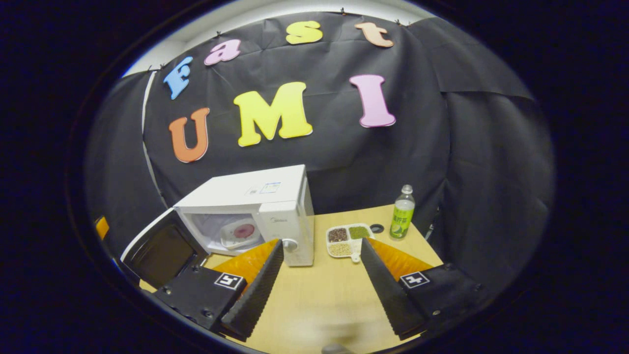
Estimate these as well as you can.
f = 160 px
depth of the surface at <184, 221>: 0.359 m
the surface at <366, 171> z-depth: 0.737 m
the surface at <253, 141> distance from viewpoint: 0.659 m
